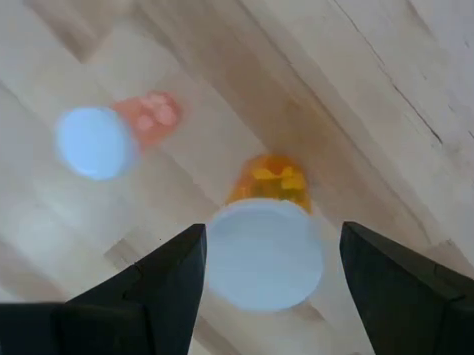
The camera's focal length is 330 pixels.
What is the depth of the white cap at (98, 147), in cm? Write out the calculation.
Physical size: about 2.6 cm
Opposite edges: (75, 109), (115, 176)
Apparent size = sqrt((115 - 75)^2 + (176 - 109)^2) = 78 px
Distance from the camera = focal length * physical size / apparent size = 330 * 2.6 / 78 = 11.0 cm
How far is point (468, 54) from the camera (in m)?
0.136
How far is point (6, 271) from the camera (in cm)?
23.3
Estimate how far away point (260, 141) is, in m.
0.165
